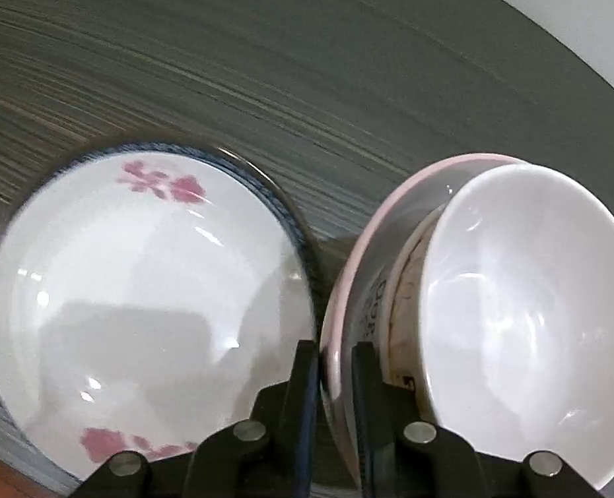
Out of the spot at (548, 49) and the spot at (372, 413), closest to the camera is the spot at (372, 413).
Between the spot at (613, 88) and the spot at (245, 148), the one that comes first in depth is the spot at (245, 148).
The camera sees the spot at (609, 225) at a depth of 14.9 cm.
From the viewpoint of this photo, the spot at (259, 438) is 7.8 cm away.
The spot at (473, 322) sits 17.7 cm from the camera.
